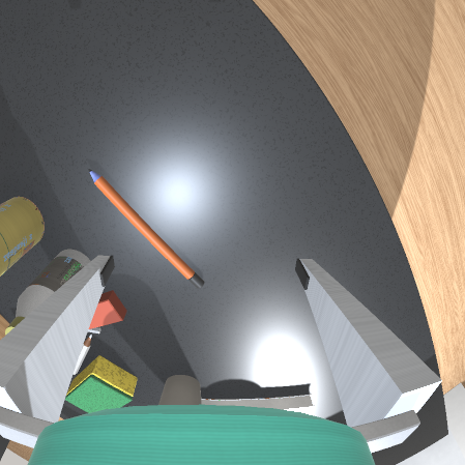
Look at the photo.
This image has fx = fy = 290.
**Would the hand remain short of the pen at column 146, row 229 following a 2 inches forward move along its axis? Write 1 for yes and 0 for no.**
1

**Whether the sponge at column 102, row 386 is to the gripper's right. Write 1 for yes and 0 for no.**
0

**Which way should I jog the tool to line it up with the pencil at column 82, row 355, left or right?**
Left.

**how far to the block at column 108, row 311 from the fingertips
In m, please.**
0.171 metres.

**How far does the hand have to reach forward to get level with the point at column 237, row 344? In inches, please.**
4.0 inches.

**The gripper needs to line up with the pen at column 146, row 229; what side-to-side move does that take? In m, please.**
Left by 0.051 metres.

